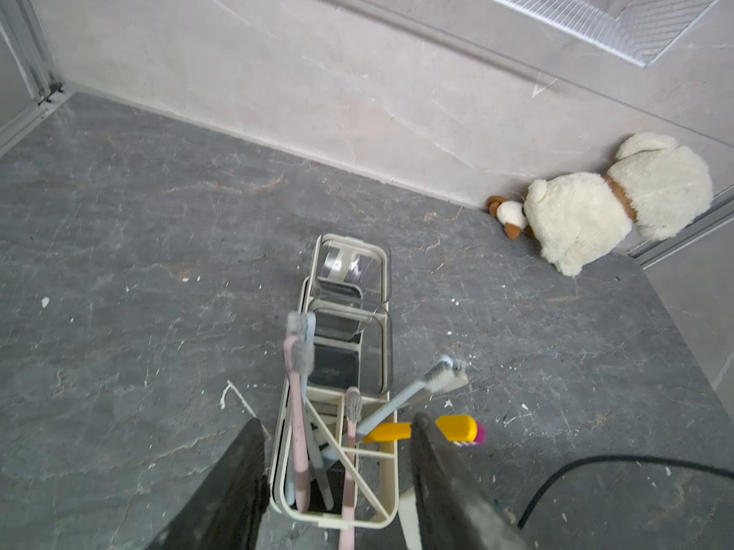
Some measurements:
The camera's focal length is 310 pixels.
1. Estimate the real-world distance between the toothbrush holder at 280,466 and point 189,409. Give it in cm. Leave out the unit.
13.4
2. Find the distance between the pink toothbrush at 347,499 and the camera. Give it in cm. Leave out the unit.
20.8
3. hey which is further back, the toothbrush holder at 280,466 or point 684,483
point 684,483
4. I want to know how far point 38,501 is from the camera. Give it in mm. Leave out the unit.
221
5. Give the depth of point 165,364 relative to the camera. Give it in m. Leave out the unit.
0.297
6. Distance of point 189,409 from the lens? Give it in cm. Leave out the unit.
28.7
